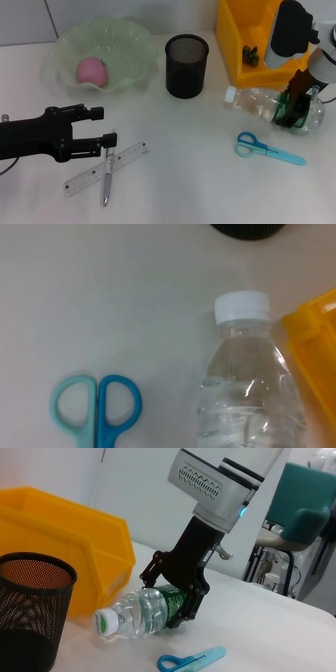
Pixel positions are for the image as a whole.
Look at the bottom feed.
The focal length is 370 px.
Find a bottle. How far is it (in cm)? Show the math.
Pixel: (138, 612)
Edges: (132, 592), (149, 634)
Span in pixels = √((149 − 132)² + (634 − 592)²) = 45 px
True span ≈ 5.7 cm
Distance = focal length × true span / span in pixels = 370 × 5.7 / 45 = 46.9 cm
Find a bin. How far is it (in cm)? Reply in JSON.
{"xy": [56, 536], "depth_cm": 46.8}
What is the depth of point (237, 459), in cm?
45.7
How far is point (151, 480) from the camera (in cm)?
86.0
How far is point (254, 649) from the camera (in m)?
0.551
